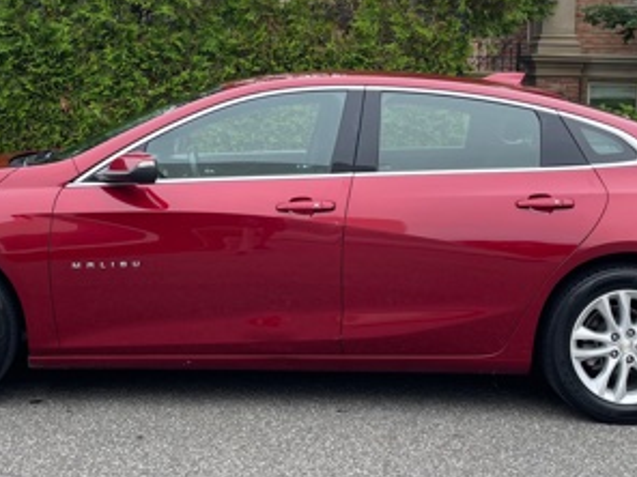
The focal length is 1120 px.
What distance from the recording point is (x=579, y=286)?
4876mm

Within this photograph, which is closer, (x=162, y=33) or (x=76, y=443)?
(x=76, y=443)

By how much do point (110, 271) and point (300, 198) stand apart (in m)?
0.87

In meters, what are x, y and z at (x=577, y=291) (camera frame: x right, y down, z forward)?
(1.12, 0.22, 4.87)

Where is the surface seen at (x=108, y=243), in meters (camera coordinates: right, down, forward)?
(-0.90, 0.02, 4.80)

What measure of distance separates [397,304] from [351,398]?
0.64 meters

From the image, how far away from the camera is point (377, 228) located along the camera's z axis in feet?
15.8

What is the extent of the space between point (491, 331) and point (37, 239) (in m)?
2.00

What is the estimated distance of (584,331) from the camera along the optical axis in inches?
192

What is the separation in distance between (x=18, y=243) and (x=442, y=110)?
1959 mm

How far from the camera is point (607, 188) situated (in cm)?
491

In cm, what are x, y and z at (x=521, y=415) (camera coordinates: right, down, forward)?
(90, 78, 506)

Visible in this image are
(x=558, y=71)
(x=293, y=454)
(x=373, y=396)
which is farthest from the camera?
(x=558, y=71)

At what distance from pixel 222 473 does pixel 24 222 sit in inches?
55.7

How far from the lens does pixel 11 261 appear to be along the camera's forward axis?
189 inches

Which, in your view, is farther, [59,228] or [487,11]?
[487,11]

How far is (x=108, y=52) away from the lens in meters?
10.4

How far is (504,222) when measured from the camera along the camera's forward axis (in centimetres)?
484

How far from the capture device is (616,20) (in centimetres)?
1489

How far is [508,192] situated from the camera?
16.1ft

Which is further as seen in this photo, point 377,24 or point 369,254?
point 377,24

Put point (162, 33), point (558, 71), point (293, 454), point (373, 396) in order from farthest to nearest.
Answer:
point (558, 71) > point (162, 33) > point (373, 396) > point (293, 454)

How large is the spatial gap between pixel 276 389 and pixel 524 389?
1.19m
